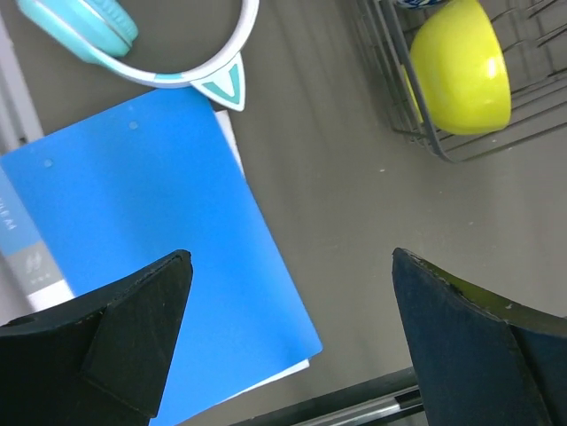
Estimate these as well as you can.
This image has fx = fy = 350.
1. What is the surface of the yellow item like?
Smooth and shiny
2. Give an estimate of the distance between the spot at (90, 311) and the spot at (261, 244). Use mm.
276
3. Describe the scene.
A gripper's two dark fingers reach over a gray surface. On the left are a flat blue folder-like item over white paper and a teal and white headset with a pointed ear shape. At the upper right, a yellow-green bowl sits in a dark wire rack, with part of a blue and white item beside it.
4. Depth estimate for the spot at (552, 148), please. Use mm.
383
5. What is the distance between the camera and the blue folder at (151, 231), in mm?
341
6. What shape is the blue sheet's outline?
Rectangular
7. Please verify whether the lens is less than 200 millimeters from the small yellow-green bowl at (461, 67). Write 1 for yes and 0 for no.
0
